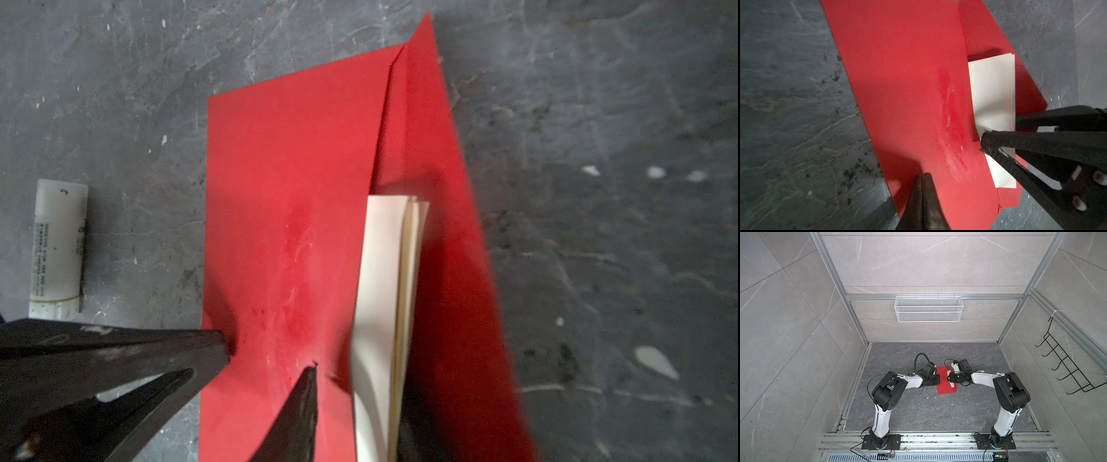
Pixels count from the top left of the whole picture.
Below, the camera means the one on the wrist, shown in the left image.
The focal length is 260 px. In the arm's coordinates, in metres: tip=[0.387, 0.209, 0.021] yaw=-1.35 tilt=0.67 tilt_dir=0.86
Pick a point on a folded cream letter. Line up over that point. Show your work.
Folded cream letter: pixel (385, 279)
Going straight down, the gripper lands at: (350, 378)
Gap right in the image ≈ 0.015 m
Gap up in the image ≈ 0.035 m
Image right, in the arm's axes = (cos(yaw), sin(yaw)) = (cos(-1.35), sin(-1.35)) = (0.219, -0.976)
Image up, in the arm's axes = (-sin(yaw), cos(yaw)) = (0.976, 0.219)
Move = gap right × image right + gap up × image up = 0.015 × (0.219, -0.976) + 0.035 × (0.976, 0.219) = (0.037, -0.007) m
New position = tip + move = (0.387, 0.209) + (0.037, -0.007) = (0.424, 0.202) m
Length of the move = √(0.037² + (-0.007)²) = 0.038 m
Lined up before moving (within 0.02 m)? 0.038 ≥ 0.02, so no
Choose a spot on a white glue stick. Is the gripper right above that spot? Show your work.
White glue stick: pixel (58, 244)
Going straight down, the gripper lands at: (350, 378)
Gap right in the image ≈ -0.231 m
Gap up in the image ≈ 0.049 m
Image right, in the arm's axes = (cos(yaw), sin(yaw)) = (cos(-1.35), sin(-1.35)) = (0.219, -0.976)
Image up, in the arm's axes = (-sin(yaw), cos(yaw)) = (0.976, 0.219)
Move = gap right × image right + gap up × image up = -0.231 × (0.219, -0.976) + 0.049 × (0.976, 0.219) = (-0.003, 0.236) m
New position = tip + move = (0.387, 0.209) + (-0.003, 0.236) = (0.384, 0.445) m
Length of the move = √((-0.003)² + 0.236²) = 0.236 m
Lined up (within 0.02 m)? 0.236 ≥ 0.02, so no
